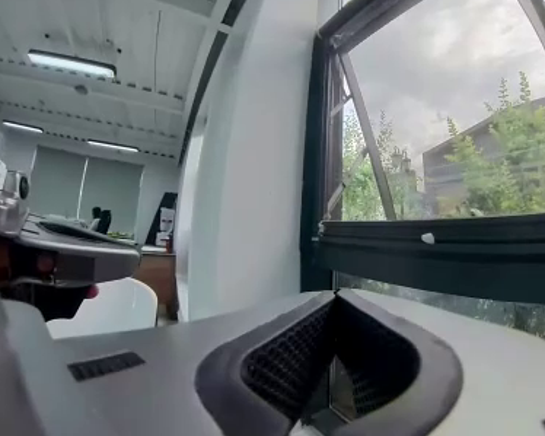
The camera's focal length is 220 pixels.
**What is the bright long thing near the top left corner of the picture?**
A ceiling light

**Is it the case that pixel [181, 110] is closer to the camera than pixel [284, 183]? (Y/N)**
N

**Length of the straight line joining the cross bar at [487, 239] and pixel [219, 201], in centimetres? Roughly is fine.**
56 cm

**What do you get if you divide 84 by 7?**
Dividing 84 by 7 gives 12.

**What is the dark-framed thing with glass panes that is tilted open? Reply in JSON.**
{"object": "window"}

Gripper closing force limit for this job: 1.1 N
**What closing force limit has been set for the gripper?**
The gripper's closing force limit is set to 1.1 N.

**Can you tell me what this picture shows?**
It shows a room with a dark-framed window tilted open onto greenery and a cloudy sky, with ceiling lights at the left and grey and black gripper parts in the foreground.

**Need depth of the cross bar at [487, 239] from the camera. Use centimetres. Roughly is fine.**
23 cm

